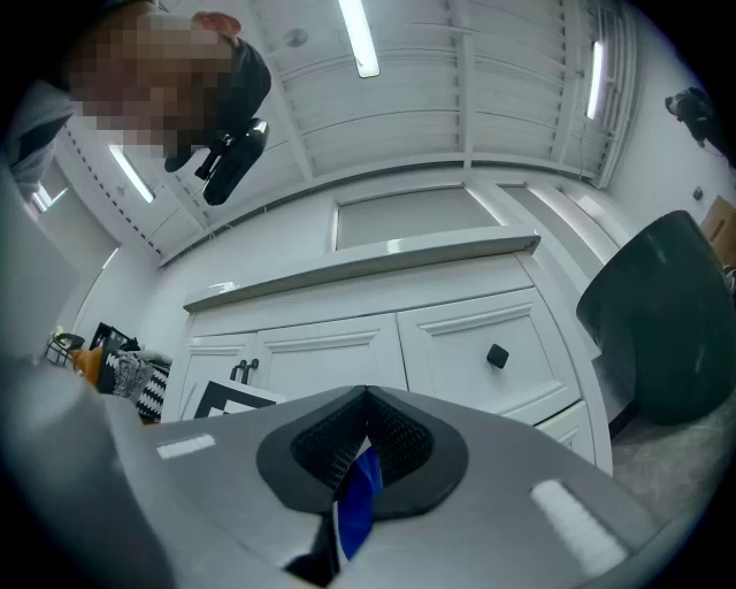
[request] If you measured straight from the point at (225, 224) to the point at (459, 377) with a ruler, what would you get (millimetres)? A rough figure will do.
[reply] 3090
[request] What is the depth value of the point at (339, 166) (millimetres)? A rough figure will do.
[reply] 1821
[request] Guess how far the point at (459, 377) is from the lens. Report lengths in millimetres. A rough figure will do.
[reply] 224
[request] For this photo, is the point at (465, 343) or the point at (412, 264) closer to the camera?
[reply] point at (465, 343)
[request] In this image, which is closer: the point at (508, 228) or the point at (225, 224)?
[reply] point at (508, 228)
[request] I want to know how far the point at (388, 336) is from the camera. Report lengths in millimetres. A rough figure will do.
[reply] 277
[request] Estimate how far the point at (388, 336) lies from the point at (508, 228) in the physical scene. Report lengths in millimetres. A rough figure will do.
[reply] 365
